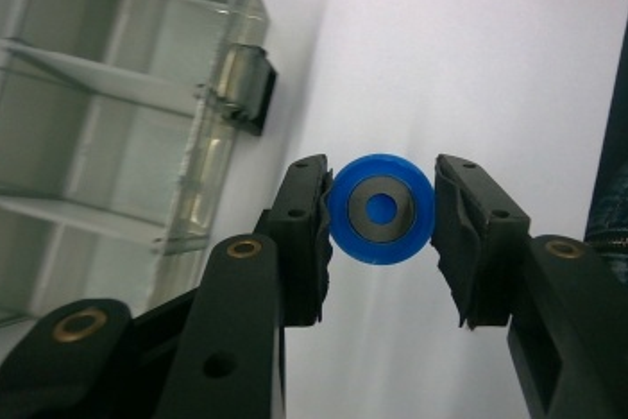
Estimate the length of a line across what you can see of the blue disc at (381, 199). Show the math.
Actual size ≈ 2.7 cm
Opposite edges: (381, 154), (381, 264)
Size in the image = 264 - 154 = 110 px
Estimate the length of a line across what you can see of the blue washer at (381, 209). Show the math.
Actual size ≈ 2.7 cm
Opposite edges: (381, 154), (381, 264)
Size in the image = 264 - 154 = 110 px
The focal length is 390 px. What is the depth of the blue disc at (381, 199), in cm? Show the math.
Distance = focal length × actual size / size in the image = 390 × 2.7 / 110 = 9.6 cm
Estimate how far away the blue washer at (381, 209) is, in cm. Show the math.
Distance = focal length × actual size / size in the image = 390 × 2.7 / 110 = 9.6 cm
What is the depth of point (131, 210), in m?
0.158
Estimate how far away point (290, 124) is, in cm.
16.0
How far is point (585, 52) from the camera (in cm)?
16.1
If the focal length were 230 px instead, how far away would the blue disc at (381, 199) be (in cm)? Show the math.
Distance = focal length × actual size / size in the image = 230 × 2.7 / 110 = 5.6 cm
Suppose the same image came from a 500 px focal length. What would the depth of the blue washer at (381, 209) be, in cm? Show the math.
Distance = focal length × actual size / size in the image = 500 × 2.7 / 110 = 12.3 cm
